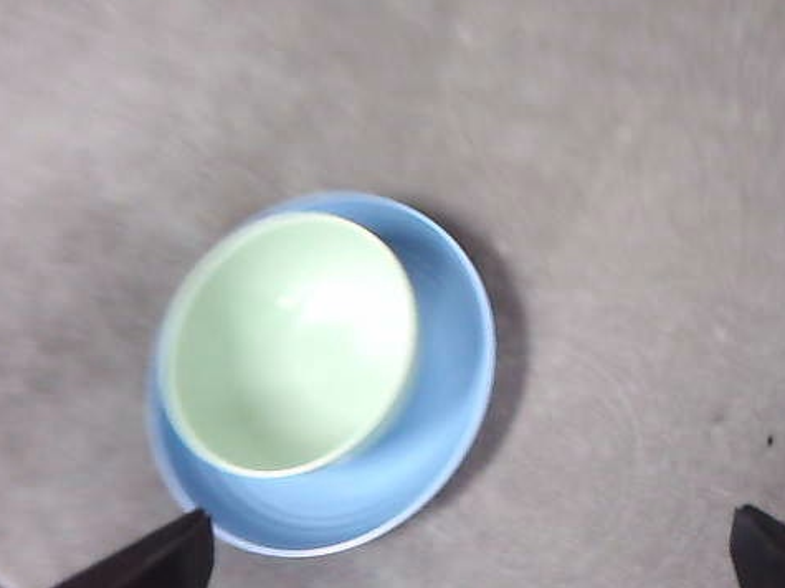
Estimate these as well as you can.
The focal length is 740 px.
**do i go right to grab the green bowl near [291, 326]?**
no

**Sideways, where's the blue plate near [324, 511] compared to the fingertips (millimeters)? No need to be exact.**
left 76 mm

**How far forward along the gripper's axis does the green bowl sit relative to the gripper's fingertips (millimeters)? No need to be exact.**
288 mm

